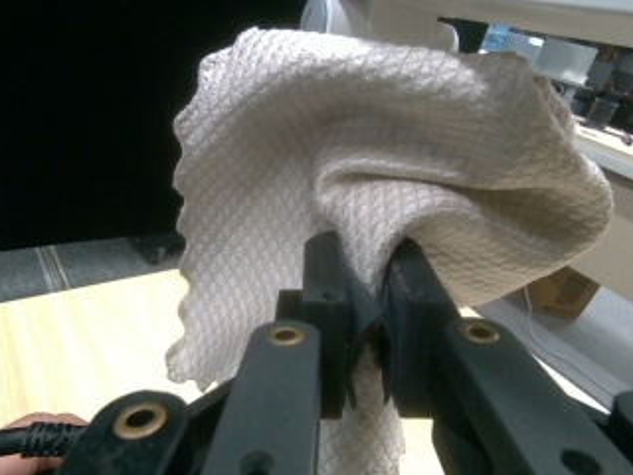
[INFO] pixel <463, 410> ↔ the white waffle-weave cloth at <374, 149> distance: 0.060 m
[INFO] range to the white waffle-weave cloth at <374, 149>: 0.102 m
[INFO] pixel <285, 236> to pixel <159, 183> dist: 1.243 m
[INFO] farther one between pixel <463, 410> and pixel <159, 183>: pixel <159, 183>
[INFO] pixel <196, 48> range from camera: 1.098 m
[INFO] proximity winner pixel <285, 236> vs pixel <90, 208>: pixel <285, 236>
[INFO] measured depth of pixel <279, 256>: 0.130 m
